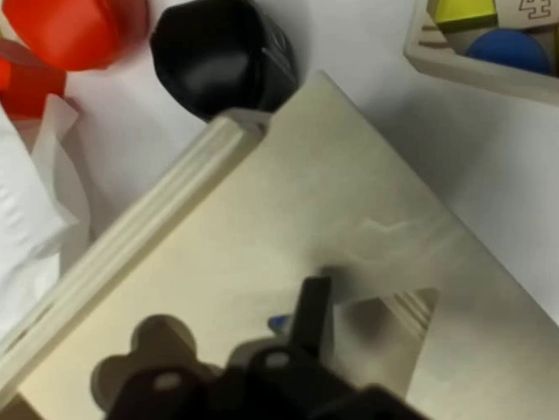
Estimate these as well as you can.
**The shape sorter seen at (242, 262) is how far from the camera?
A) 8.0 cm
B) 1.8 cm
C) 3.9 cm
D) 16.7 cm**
D

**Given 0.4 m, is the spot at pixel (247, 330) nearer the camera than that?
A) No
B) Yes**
B

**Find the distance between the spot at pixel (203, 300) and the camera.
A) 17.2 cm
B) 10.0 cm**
A

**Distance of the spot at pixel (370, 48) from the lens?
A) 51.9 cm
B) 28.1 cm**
B

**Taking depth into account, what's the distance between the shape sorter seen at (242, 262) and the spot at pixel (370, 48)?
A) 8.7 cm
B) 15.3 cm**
B

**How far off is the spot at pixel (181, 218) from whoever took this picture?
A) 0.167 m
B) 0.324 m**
A

